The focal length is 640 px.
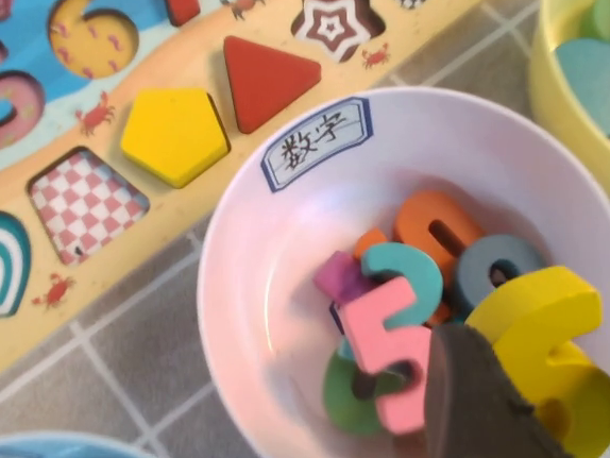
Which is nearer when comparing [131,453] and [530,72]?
[131,453]

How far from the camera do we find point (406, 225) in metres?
0.21

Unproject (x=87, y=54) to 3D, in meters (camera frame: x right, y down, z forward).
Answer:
(-0.081, -0.065, 0.245)

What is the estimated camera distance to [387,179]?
0.23 metres

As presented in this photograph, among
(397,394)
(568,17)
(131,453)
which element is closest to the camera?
(131,453)

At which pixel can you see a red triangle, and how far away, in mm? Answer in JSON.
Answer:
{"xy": [266, 79], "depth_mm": 238}

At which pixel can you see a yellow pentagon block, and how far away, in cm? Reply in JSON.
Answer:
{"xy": [174, 134], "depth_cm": 22.7}

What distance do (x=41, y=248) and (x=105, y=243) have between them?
0.02 meters

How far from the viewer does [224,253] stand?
19.0cm

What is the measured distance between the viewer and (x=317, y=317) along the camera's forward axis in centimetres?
21.8

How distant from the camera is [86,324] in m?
0.22

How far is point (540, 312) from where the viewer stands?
0.11 metres

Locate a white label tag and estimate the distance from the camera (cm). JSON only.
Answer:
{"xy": [319, 142], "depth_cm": 20.3}

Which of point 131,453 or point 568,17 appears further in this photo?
point 568,17

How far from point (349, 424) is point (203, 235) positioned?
8.1cm

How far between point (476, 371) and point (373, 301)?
3.91 inches

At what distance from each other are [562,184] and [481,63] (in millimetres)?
72

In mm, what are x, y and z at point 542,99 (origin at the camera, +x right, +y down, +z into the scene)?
(77, -42, 212)

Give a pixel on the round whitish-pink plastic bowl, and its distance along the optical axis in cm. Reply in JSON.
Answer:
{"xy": [268, 286], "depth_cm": 22.0}

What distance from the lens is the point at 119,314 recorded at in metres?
0.22

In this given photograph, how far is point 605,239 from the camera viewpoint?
18.5 centimetres
